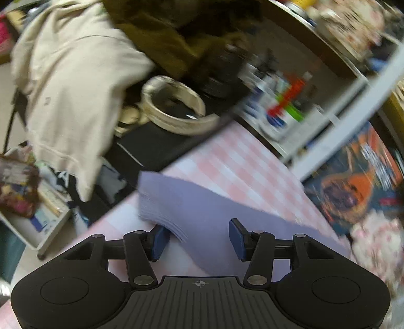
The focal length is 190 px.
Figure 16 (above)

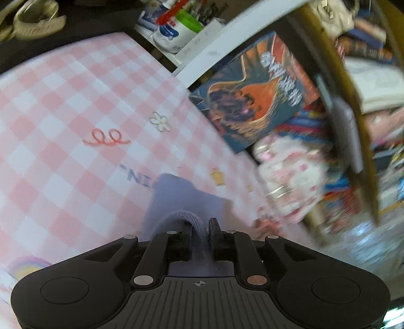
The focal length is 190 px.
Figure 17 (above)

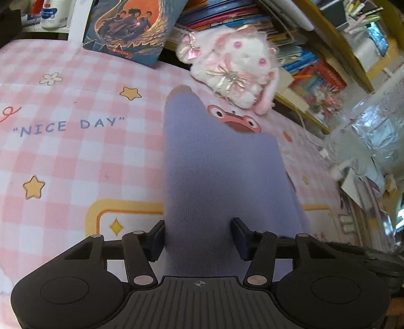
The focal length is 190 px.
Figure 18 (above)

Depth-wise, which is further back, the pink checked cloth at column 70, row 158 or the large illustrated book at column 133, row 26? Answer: the large illustrated book
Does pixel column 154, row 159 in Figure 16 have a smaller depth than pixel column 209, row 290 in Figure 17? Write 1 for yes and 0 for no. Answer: 0
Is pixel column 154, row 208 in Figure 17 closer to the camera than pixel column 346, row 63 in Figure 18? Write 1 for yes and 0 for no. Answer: 1
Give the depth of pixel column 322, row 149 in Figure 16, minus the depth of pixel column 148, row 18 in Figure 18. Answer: 9.3 centimeters
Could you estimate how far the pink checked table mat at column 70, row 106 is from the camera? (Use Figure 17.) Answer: 18.5 centimeters
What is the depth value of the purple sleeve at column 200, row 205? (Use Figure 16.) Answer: 17.5 centimeters
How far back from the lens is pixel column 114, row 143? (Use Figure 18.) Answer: 21.0 centimeters
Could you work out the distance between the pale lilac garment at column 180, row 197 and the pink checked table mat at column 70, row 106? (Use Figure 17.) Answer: 18.4 centimeters
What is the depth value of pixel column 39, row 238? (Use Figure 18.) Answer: 11.5 centimeters
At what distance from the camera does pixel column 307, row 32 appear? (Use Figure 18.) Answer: 46.0 centimeters
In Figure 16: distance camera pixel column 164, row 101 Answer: 22.7 centimeters
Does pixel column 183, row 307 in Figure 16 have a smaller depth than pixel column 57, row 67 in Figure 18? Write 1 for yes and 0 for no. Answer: 1
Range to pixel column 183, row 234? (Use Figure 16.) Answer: 15.5 centimeters
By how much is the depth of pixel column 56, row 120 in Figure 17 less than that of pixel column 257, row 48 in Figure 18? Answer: 16.0 centimeters
